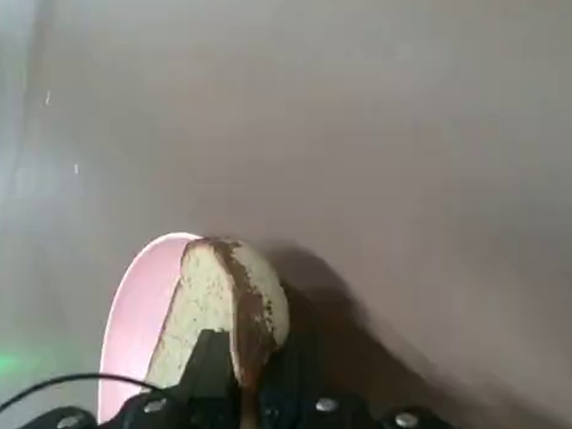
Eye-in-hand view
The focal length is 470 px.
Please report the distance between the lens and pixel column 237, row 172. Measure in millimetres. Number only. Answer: 264
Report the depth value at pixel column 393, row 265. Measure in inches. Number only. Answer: 7.0
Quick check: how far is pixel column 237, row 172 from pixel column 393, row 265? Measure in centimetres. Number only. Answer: 11.7
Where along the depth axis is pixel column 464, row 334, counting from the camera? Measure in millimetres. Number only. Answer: 155
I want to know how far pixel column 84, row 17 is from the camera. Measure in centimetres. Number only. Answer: 51.7
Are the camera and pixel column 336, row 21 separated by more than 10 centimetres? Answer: yes
